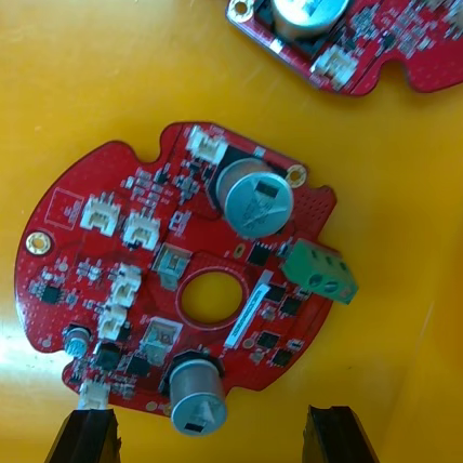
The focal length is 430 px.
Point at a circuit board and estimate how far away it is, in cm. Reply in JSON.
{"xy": [110, 261], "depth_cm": 11.3}
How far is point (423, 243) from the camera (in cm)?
12.6
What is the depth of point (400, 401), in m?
0.144
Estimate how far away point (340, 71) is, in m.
0.094
